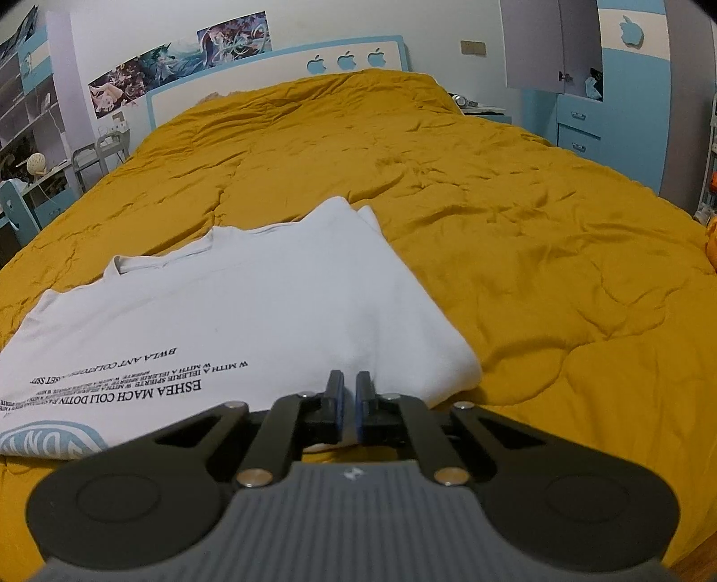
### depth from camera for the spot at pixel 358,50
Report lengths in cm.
Close to 151.4 centimeters.

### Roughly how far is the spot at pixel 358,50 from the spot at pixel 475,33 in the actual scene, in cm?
That's roughly 75.7 centimeters.

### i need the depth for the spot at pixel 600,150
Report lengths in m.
Close to 1.214 meters.

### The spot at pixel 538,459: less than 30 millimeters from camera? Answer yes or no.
No

